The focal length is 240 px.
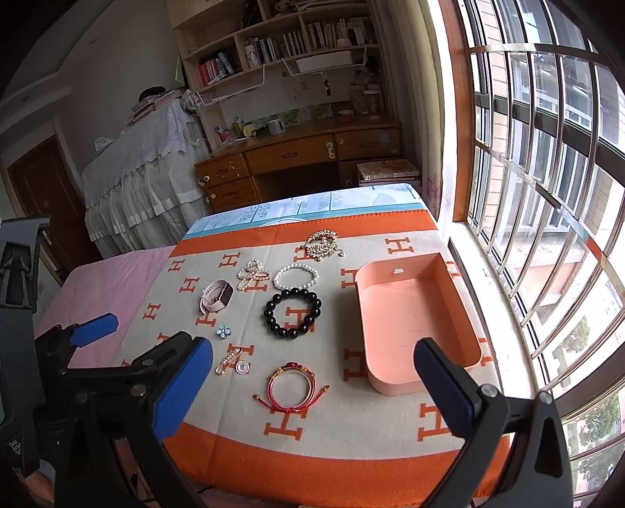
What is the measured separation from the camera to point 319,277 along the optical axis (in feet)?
1.315

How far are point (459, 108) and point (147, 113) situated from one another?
189.3cm

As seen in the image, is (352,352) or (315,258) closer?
(352,352)

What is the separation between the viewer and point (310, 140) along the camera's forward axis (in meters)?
1.090

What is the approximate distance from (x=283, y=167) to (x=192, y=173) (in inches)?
24.80

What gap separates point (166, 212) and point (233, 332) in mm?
1402

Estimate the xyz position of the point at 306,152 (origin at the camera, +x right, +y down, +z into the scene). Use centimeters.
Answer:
(-3.4, -60.3, 113.7)

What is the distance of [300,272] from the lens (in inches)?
16.55

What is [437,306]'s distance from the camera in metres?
0.303

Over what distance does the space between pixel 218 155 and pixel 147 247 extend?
3.079 ft

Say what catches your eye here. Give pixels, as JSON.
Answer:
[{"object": "red cord bracelet", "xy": [293, 387]}, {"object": "barred window", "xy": [547, 195]}]

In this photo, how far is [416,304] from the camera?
0.314 m

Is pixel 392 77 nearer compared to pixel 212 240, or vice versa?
pixel 212 240

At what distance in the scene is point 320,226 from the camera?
514 millimetres

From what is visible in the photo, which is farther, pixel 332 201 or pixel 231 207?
pixel 231 207

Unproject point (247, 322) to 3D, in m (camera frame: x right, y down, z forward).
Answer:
(-0.105, 0.085, 0.362)

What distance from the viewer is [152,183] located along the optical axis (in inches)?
48.49

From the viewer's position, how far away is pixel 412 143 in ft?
3.171
